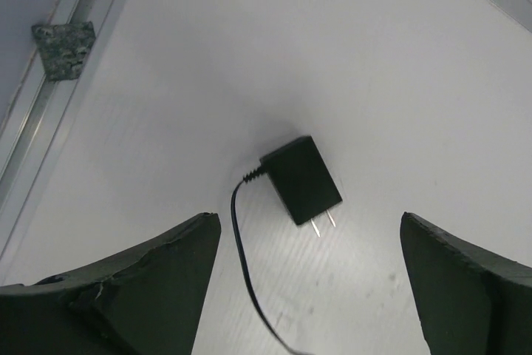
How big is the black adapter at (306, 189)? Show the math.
True span: about 5.2 cm
Opposite edges: (283, 146), (320, 214)
Span in pixels = sqrt((320 - 283)^2 + (214 - 146)^2) = 77 px
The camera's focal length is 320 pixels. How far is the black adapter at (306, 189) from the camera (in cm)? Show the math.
Depth = focal length * true span / span in pixels = 320 * 5.2 / 77 = 21.6 cm
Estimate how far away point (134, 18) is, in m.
0.20
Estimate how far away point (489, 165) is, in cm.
27.2
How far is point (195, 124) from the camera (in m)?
0.21
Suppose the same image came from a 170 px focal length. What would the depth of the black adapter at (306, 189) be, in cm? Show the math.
Depth = focal length * true span / span in pixels = 170 * 5.2 / 77 = 11.5 cm
